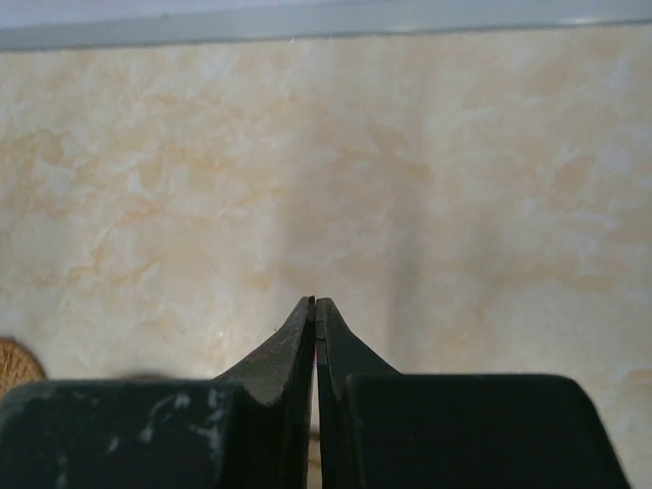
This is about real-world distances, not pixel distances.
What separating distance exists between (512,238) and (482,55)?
10.3 centimetres

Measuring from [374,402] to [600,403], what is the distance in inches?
8.08

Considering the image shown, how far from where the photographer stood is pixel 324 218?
0.236 m

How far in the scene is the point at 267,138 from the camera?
0.829ft

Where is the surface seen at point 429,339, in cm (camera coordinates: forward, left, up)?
(21.2, -5.5, -4.9)

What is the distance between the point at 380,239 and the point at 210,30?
19.4cm

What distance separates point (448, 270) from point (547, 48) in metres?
0.129

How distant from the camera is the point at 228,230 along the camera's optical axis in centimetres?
25.5

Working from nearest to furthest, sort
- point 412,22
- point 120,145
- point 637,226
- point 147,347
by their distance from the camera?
point 637,226
point 412,22
point 147,347
point 120,145

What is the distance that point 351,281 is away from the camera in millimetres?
228

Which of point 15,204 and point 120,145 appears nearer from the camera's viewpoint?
point 120,145

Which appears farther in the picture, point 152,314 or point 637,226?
point 152,314

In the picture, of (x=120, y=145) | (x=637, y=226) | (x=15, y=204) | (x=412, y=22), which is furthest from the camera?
(x=15, y=204)

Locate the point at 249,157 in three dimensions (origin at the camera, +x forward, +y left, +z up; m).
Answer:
(0.255, 0.049, 0.058)

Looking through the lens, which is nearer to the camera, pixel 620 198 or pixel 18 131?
pixel 620 198

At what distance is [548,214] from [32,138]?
37.3cm

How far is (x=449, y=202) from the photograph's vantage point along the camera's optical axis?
216 mm

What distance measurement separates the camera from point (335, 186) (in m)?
0.236

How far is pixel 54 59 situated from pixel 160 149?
13.6 cm

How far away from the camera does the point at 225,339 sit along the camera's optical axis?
248 millimetres

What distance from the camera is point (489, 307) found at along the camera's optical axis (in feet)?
0.674

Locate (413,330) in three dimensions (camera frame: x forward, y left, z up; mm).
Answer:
(215, -47, -45)

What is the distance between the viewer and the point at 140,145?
0.282 metres
